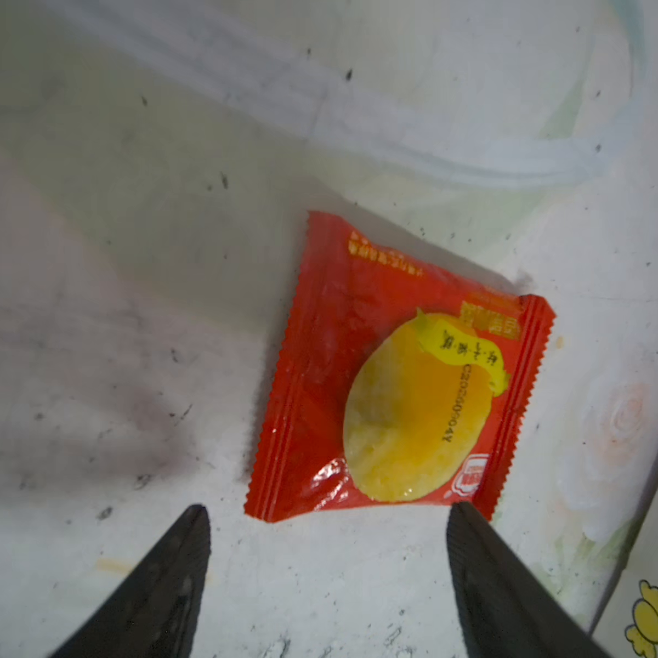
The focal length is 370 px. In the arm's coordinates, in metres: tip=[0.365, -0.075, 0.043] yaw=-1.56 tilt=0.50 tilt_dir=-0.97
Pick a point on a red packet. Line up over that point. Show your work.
Red packet: pixel (319, 352)
Spot straight below the gripper: (305, 491)
Offset right in the image: about 0.005 m
Offset up in the image: about 0.039 m
Image right, in the arm's axes = (cos(yaw), sin(yaw)) = (cos(-1.56), sin(-1.56)) = (0.011, -1.000)
Image up, in the arm's axes = (-sin(yaw), cos(yaw)) = (1.000, 0.011)
Move = offset right * image right + offset up * image up = 0.005 * (0.011, -1.000) + 0.039 * (1.000, 0.011) = (0.039, -0.005) m
New position = tip + move = (0.365, -0.075) + (0.039, -0.005) = (0.404, -0.080) m
Distance to move = sqrt(0.039^2 + (-0.005)^2) = 0.039 m
Lined up before the move (within 0.02 m)? 0.039 >= 0.02, so no
